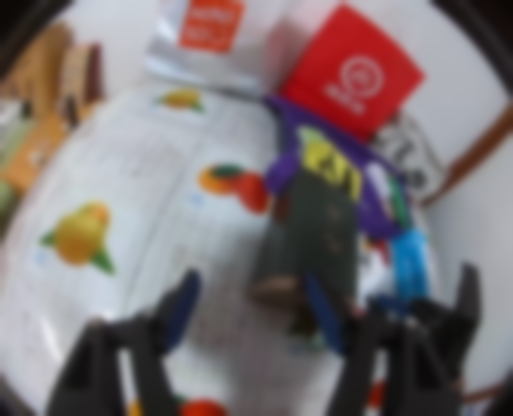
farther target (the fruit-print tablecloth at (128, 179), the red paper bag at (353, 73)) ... The red paper bag
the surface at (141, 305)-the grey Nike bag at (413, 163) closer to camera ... The surface at (141, 305)
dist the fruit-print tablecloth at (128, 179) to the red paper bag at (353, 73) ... 40.1 cm
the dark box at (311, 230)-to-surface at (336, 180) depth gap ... 10.6 cm
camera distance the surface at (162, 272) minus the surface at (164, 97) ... -9.3 cm
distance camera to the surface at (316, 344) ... 16.2 cm
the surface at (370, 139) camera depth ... 41.3 cm
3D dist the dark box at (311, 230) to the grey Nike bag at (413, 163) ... 46.4 cm
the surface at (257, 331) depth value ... 15.3 cm
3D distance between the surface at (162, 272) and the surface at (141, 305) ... 3.3 cm
